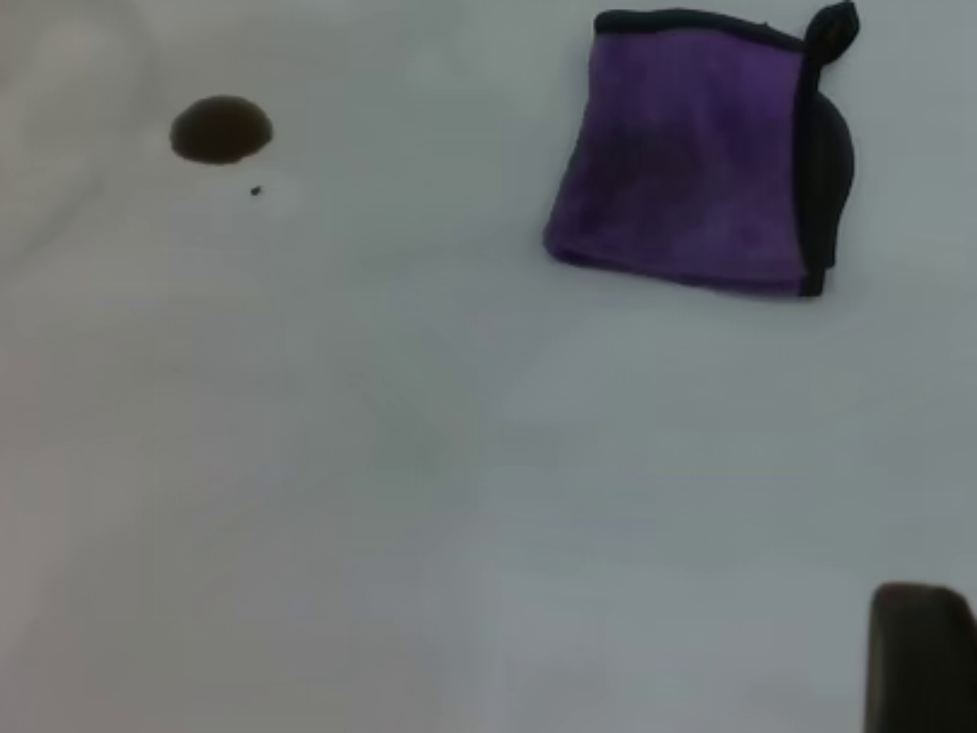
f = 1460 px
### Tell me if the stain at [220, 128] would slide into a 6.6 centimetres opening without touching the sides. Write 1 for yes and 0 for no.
1

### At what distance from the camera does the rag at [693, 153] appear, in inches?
The depth is 22.8 inches.

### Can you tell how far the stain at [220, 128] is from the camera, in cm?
Roughly 59.6 centimetres from the viewpoint.

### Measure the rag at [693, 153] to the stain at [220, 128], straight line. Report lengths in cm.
About 19.2 centimetres.

